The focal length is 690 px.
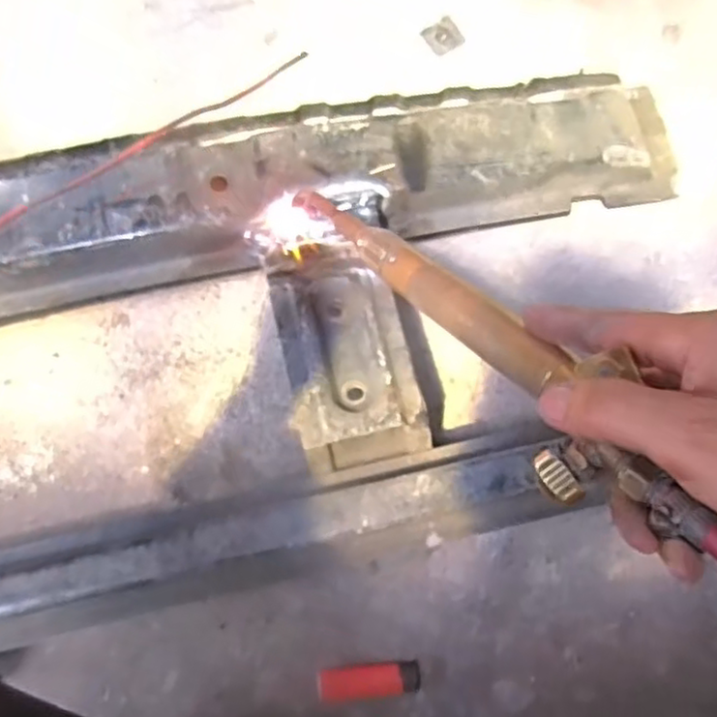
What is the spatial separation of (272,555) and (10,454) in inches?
10.27

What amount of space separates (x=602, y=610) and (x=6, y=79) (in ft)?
2.389

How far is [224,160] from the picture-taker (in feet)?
1.749

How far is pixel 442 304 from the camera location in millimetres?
354

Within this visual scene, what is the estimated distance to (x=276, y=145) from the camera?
1.763 feet

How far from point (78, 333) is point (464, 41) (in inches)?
17.92

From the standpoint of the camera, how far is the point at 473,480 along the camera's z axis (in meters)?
0.491

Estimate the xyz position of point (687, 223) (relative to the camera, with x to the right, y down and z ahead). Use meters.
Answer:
(0.300, -0.123, 0.629)

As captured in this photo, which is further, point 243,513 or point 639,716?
point 639,716

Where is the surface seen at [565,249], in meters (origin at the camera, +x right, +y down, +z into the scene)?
(0.188, -0.099, 0.626)

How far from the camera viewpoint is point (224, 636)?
22.01 inches

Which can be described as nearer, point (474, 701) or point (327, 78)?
point (474, 701)

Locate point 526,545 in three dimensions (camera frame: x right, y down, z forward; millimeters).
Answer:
(140, 156, 568)

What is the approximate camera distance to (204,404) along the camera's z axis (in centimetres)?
59.6

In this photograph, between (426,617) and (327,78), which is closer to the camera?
(426,617)

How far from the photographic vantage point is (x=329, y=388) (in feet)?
1.660

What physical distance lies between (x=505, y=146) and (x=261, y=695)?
484 millimetres

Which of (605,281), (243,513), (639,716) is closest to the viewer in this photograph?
(243,513)

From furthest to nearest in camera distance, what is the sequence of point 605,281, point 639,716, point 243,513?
point 605,281 → point 639,716 → point 243,513

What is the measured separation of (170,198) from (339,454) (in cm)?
23.2

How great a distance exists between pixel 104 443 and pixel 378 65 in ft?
1.425

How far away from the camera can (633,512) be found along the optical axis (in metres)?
0.265

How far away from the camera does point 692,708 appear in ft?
1.783
